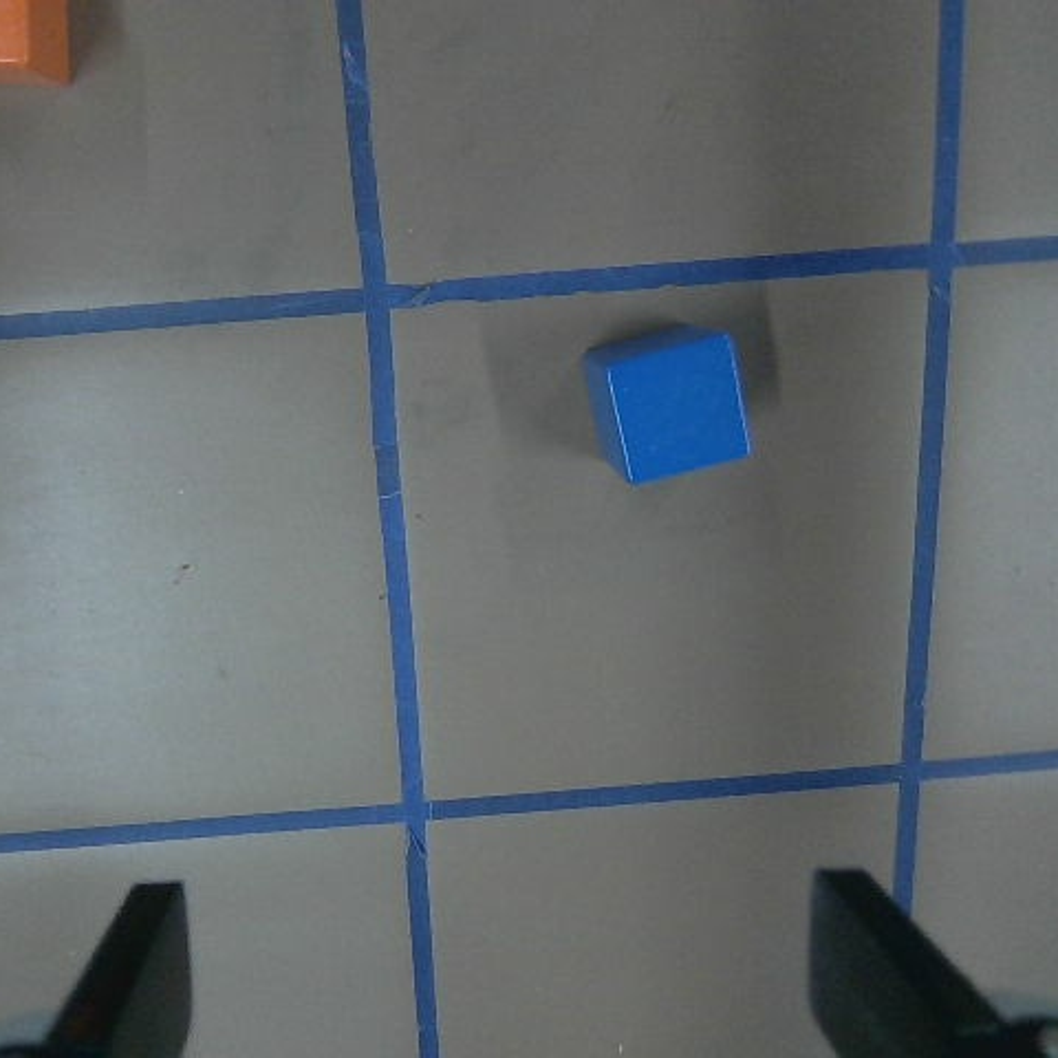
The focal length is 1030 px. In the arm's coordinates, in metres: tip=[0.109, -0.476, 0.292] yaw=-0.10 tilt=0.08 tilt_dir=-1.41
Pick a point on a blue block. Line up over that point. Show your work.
Blue block: at (668, 406)
Going straight down, the gripper lands at: (430, 532)
Gap right in the image ≈ 0.090 m
Gap up in the image ≈ 0.056 m
Image right, in the arm's axes = (cos(yaw), sin(yaw)) = (cos(-0.10), sin(-0.10)) = (0.995, -0.100)
Image up, in the arm's axes = (-sin(yaw), cos(yaw)) = (0.100, 0.995)
Move = gap right * image right + gap up * image up = 0.090 * (0.995, -0.100) + 0.056 * (0.100, 0.995) = (0.095, 0.047) m
Target = tip + move = (0.109, -0.476) + (0.095, 0.047) = (0.204, -0.429) m
Length of the move = sqrt(0.095^2 + 0.047^2) = 0.106 m
Lined up before moving (within 0.02 m)? 0.106 >= 0.02, so no
